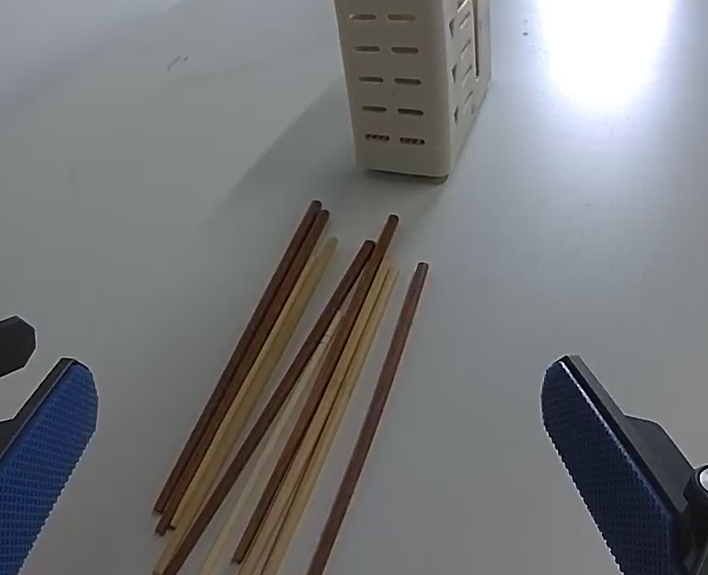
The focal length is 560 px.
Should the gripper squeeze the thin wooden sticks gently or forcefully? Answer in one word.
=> gently
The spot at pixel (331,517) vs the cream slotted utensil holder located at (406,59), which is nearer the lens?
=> Looks like the spot at pixel (331,517).
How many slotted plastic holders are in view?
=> just one
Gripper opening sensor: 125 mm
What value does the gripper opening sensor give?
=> 125 mm
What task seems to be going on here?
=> putting chopsticks into a holder
